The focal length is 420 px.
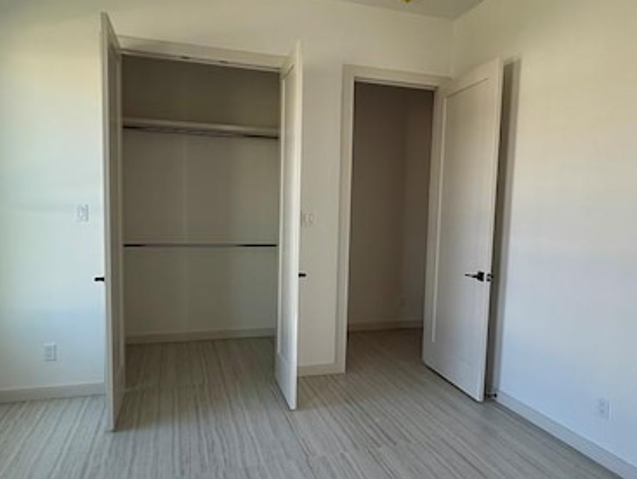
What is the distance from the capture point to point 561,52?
8.48 ft

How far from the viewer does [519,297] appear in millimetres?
2863

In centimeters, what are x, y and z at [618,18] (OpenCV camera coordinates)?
(157, -116, 225)

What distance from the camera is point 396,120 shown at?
479cm

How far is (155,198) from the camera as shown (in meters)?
4.07

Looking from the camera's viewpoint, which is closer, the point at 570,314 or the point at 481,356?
the point at 570,314

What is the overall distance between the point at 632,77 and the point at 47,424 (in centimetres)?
379

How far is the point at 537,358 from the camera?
273 cm

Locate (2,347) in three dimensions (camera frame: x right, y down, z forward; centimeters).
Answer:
(-207, 71, 273)

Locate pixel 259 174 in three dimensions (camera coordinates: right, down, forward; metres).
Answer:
(-0.60, -0.66, 4.31)

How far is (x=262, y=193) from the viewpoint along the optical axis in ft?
14.2

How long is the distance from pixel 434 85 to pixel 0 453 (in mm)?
3819

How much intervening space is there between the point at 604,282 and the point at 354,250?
2.73 metres

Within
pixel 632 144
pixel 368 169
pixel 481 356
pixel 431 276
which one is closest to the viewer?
pixel 632 144

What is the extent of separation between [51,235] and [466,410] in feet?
9.91

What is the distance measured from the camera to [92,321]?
9.42 feet

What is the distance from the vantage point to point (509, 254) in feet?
9.68

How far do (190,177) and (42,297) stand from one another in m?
1.78

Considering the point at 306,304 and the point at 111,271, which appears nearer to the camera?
the point at 111,271

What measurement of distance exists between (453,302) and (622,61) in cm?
186

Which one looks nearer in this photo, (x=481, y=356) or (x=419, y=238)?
(x=481, y=356)

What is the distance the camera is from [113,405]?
2473 mm

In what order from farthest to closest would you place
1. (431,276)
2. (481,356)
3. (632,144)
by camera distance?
(431,276) > (481,356) > (632,144)
